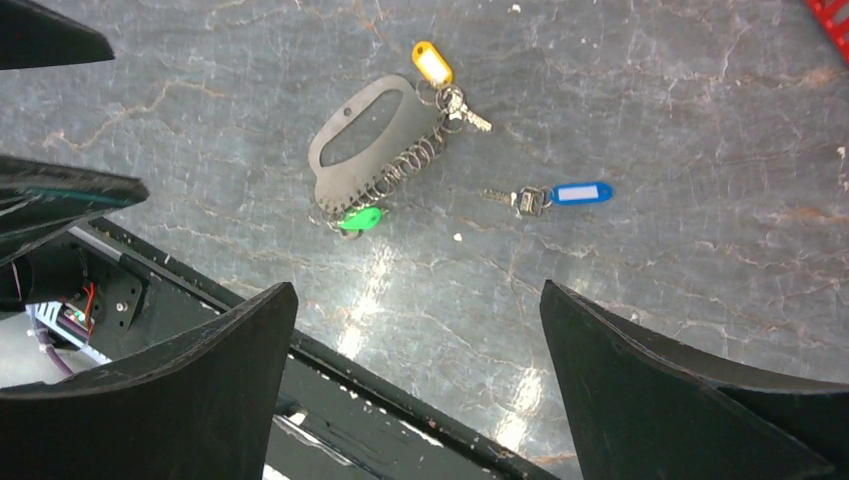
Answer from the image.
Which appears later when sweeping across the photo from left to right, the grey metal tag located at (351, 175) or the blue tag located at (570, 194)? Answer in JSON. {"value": "the blue tag"}
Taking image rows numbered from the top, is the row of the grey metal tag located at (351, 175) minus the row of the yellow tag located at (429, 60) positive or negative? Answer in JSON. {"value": "positive"}
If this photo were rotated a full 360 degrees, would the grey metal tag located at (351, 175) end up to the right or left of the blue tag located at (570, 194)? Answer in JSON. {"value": "left"}
